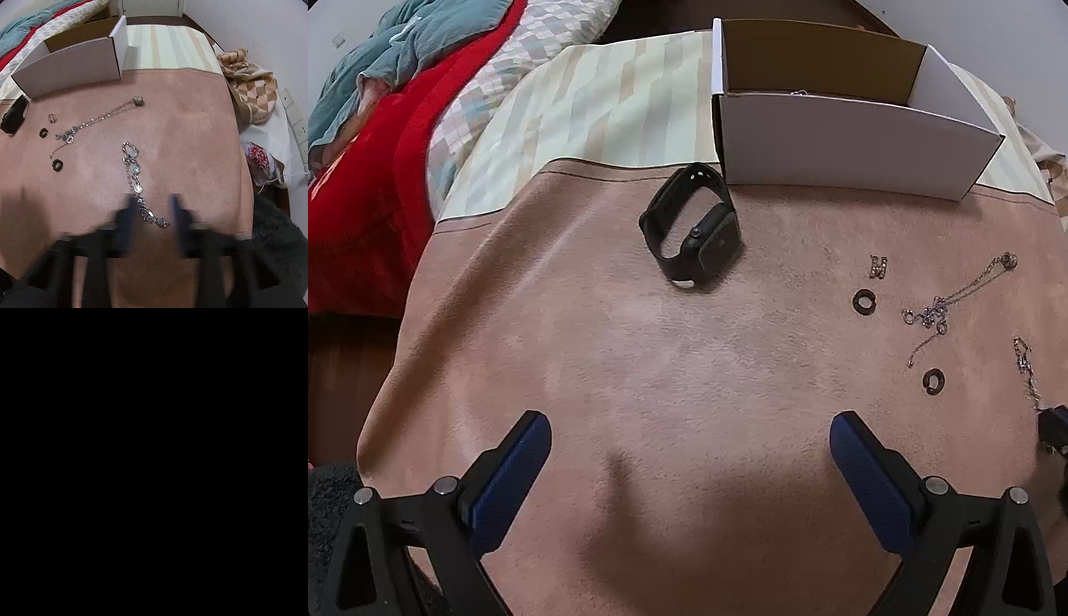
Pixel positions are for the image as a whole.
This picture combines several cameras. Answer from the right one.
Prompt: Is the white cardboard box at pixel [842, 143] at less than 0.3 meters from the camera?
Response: Yes

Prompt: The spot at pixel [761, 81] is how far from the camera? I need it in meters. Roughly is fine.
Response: That's 0.23 meters.

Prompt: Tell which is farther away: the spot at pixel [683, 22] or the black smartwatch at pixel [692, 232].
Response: The spot at pixel [683, 22], I'd say.

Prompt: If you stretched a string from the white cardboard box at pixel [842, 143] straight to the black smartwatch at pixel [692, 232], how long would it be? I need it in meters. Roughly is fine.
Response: Best guess: 0.10 meters.

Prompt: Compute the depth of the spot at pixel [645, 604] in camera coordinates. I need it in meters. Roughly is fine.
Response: 0.12 meters.

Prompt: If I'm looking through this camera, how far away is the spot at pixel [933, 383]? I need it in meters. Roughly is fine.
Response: Maybe 0.14 meters.

